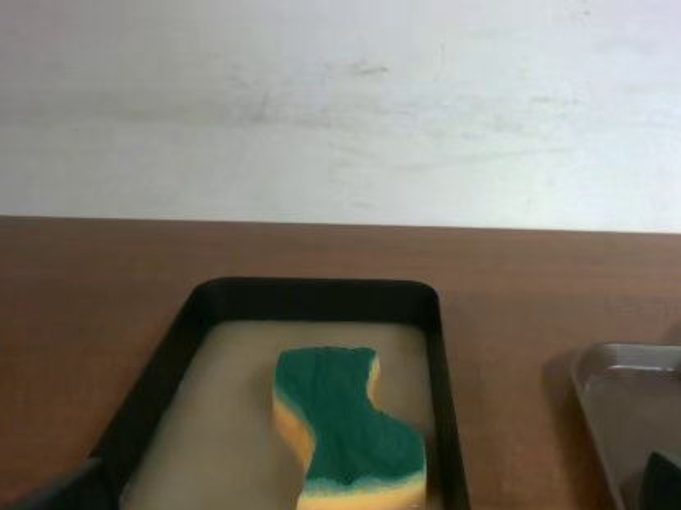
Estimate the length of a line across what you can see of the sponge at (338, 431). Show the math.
Real span ≈ 6.9 cm
Edges: (286, 442), (397, 420)
Span in pixels = √((397 - 286)² + (442 - 420)²) = 113 px
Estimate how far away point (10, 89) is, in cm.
57.1
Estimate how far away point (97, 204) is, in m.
0.634
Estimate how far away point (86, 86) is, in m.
0.565
